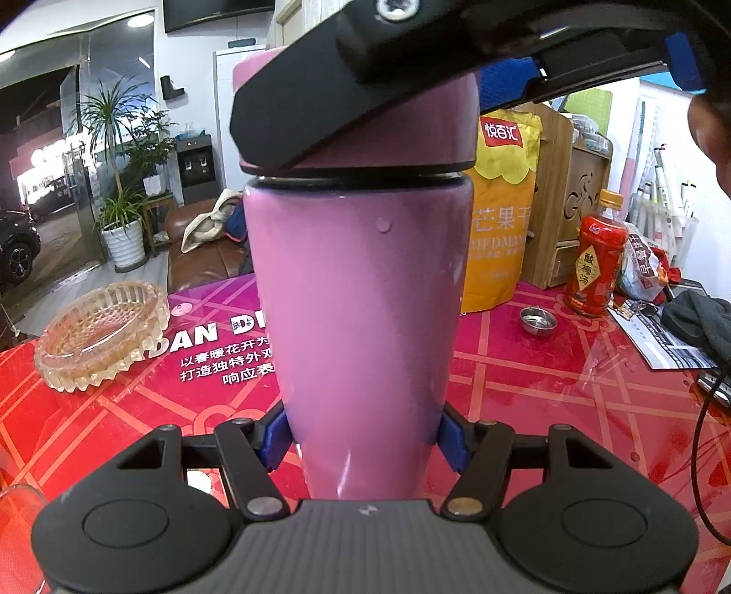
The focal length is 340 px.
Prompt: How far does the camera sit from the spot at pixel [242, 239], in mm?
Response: about 1533mm

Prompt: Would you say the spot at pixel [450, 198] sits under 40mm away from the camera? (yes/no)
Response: no

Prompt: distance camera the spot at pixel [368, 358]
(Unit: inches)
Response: about 3.2in

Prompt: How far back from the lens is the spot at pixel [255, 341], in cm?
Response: about 34.8cm

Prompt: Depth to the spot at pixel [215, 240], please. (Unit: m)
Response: about 1.637m

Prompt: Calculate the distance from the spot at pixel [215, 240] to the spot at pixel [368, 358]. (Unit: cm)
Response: about 180.3cm

